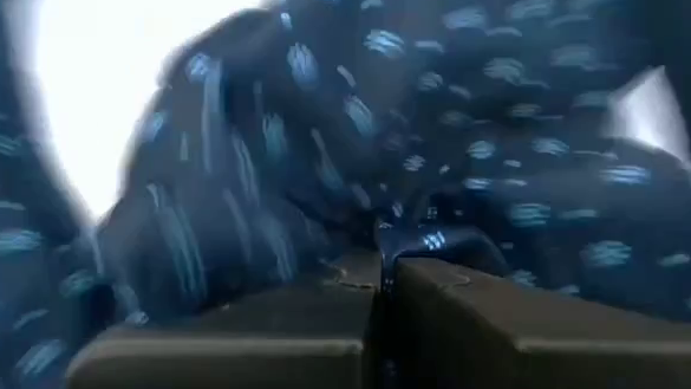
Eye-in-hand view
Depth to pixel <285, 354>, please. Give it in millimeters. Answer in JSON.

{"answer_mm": 37}

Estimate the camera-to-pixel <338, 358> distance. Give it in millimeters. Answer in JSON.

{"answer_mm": 37}

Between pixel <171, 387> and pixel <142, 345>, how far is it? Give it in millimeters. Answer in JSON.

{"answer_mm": 5}

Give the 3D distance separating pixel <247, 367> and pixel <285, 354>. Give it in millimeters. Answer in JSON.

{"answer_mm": 4}

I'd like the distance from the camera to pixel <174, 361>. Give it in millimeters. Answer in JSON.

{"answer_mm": 37}

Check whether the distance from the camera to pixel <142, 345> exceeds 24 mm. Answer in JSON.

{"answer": true}

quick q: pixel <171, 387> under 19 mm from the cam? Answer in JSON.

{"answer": false}

